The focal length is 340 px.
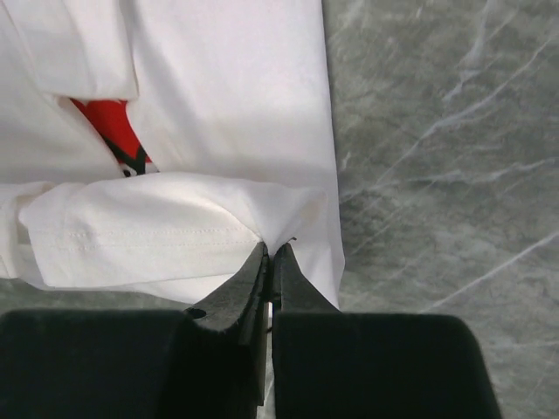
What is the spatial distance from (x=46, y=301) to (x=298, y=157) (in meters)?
0.280

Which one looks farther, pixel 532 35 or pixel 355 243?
pixel 355 243

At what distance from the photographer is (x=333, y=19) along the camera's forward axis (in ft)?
0.598

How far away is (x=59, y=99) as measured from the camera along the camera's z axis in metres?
0.203

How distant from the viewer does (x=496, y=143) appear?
198mm

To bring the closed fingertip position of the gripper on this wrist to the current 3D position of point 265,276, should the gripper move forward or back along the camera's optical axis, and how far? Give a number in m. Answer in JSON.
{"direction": "back", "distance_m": 0.043}

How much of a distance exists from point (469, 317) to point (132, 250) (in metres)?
0.236

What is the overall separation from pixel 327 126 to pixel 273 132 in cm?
3.2

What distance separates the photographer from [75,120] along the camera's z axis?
21.2 centimetres

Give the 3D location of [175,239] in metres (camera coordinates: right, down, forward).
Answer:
(-0.051, 0.015, 0.156)

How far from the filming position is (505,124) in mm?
192

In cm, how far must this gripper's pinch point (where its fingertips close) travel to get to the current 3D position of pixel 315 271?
3.9

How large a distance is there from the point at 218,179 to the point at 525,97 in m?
0.170

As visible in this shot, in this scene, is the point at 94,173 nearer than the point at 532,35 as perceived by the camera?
No

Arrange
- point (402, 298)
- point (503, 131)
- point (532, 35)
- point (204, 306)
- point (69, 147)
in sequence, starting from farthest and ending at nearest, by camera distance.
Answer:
point (402, 298) > point (69, 147) > point (503, 131) > point (532, 35) > point (204, 306)

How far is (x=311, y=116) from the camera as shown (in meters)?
0.198

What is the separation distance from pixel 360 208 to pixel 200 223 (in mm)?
114

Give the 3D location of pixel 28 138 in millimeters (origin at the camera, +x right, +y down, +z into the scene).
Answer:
(-172, -46, 226)

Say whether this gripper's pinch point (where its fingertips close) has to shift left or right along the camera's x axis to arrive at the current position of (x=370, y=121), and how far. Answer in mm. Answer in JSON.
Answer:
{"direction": "right", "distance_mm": 55}

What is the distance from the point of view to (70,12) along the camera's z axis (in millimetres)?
185

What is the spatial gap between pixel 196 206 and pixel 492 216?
0.182 m

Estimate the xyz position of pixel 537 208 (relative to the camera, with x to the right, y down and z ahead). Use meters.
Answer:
(0.155, 0.000, 0.210)

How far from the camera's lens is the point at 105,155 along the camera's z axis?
228 millimetres

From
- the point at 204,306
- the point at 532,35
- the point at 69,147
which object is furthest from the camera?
the point at 69,147

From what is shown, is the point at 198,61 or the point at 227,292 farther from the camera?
the point at 198,61

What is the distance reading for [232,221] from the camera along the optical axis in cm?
15.4

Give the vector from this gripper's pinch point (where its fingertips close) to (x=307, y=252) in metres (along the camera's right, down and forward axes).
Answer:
(0.016, 0.003, 0.018)
